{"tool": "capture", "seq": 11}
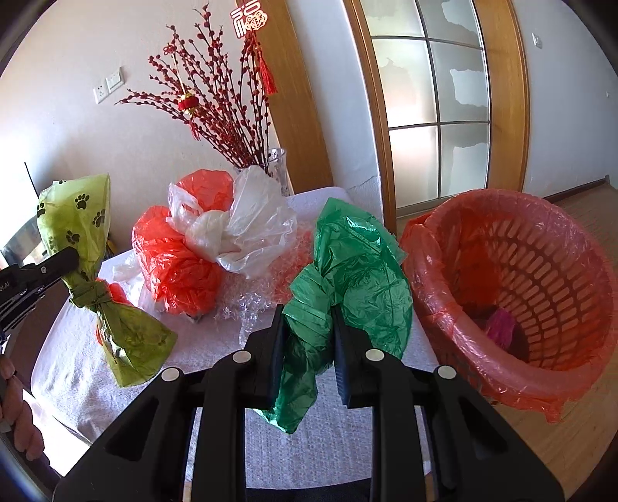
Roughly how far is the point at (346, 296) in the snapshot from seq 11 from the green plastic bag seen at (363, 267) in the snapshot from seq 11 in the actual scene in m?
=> about 0.018 metres
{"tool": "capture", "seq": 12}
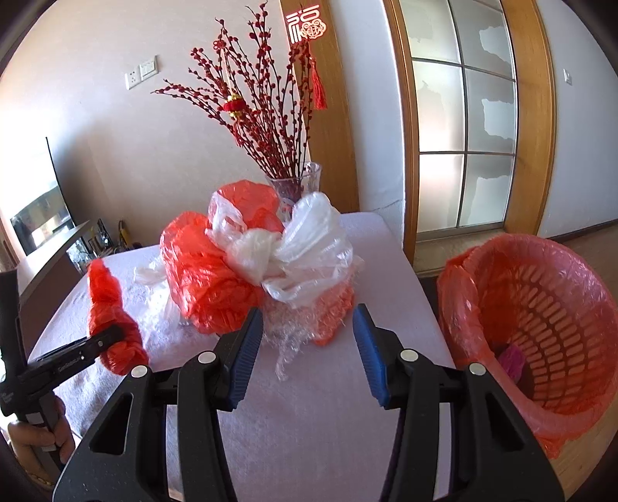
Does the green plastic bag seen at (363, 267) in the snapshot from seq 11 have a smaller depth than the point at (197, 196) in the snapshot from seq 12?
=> yes
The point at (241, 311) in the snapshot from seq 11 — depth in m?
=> about 0.204 metres
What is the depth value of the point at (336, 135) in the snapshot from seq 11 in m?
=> about 0.813 metres
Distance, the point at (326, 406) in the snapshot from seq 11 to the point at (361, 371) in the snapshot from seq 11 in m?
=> about 0.094 metres
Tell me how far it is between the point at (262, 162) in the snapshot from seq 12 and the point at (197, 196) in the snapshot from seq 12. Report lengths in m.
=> about 0.536 metres
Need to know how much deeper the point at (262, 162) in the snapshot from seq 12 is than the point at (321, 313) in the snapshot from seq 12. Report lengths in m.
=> about 0.312 metres
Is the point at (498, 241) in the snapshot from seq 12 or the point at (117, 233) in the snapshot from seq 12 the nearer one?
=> the point at (498, 241) in the snapshot from seq 12
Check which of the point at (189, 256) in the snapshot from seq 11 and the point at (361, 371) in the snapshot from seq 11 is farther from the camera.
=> the point at (189, 256) in the snapshot from seq 11
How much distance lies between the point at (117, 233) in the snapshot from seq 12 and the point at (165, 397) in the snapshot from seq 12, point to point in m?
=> about 1.382 metres
